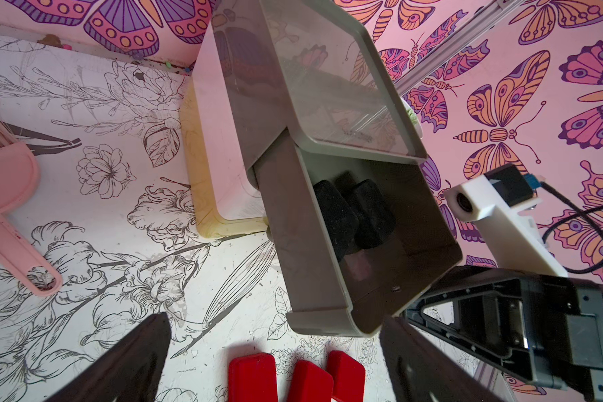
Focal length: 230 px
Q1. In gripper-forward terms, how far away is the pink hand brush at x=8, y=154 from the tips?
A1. around 5.9 in

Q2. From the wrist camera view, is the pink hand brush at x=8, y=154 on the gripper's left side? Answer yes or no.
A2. yes

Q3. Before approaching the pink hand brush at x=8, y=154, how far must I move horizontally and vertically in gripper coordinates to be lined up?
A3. left 10.1 in, up 1.0 in

